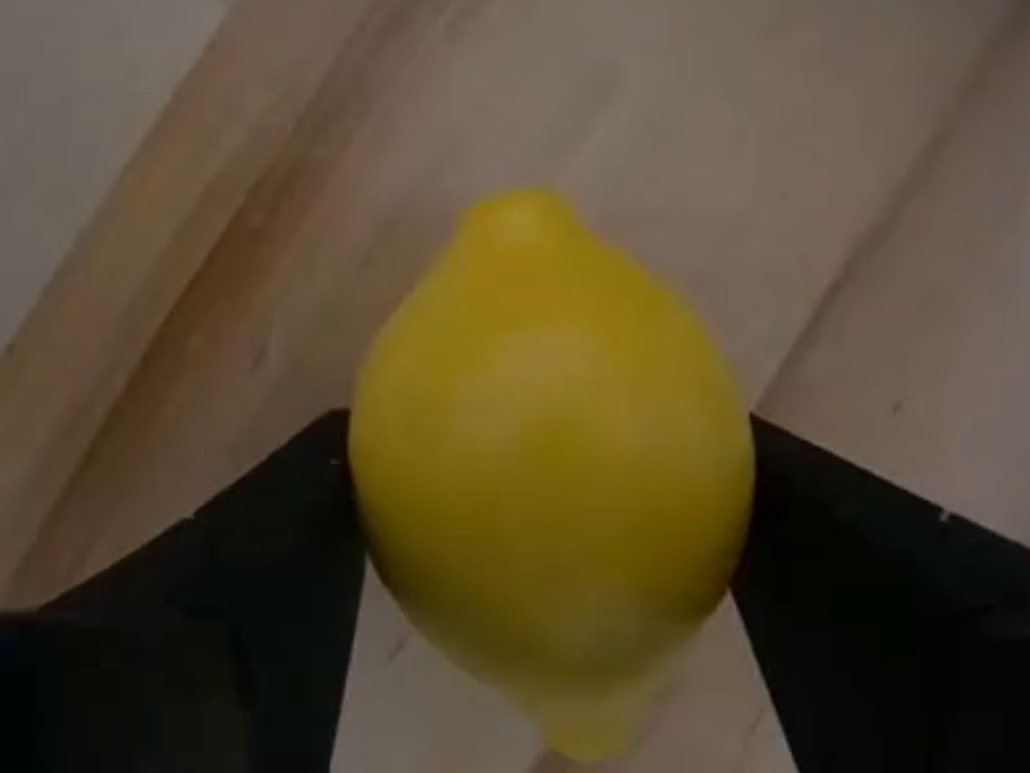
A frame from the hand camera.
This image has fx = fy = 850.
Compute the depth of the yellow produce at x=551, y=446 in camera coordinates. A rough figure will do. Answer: 8 cm
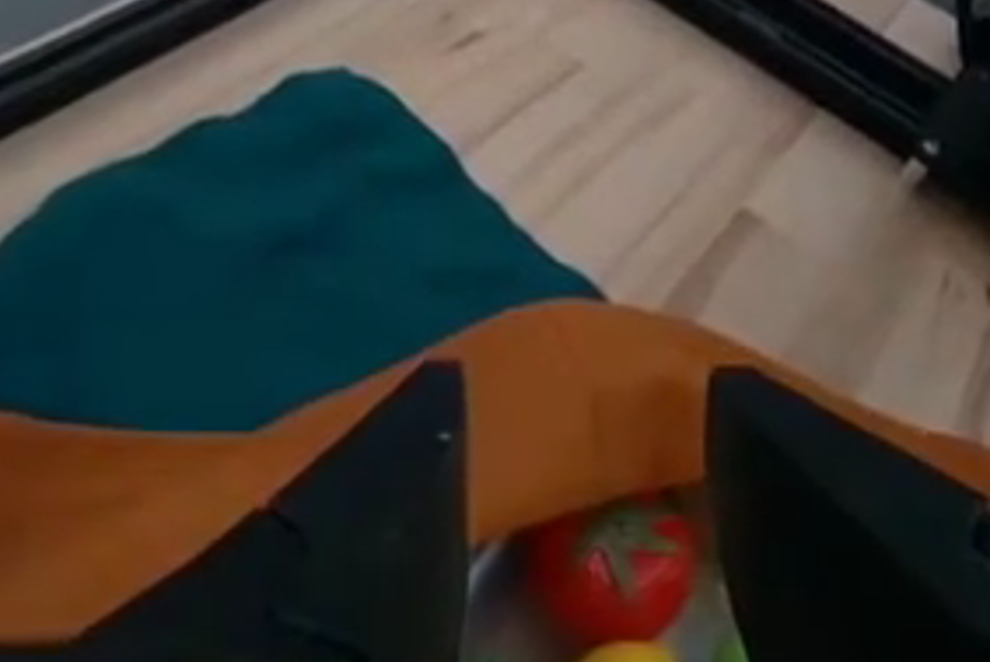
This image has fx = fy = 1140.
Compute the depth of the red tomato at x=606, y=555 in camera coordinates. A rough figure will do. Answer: 36 cm
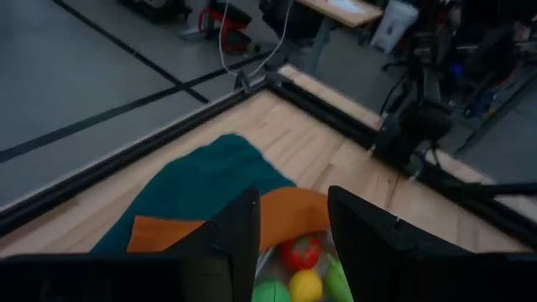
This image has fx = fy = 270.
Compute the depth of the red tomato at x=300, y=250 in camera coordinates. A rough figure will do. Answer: 36 cm
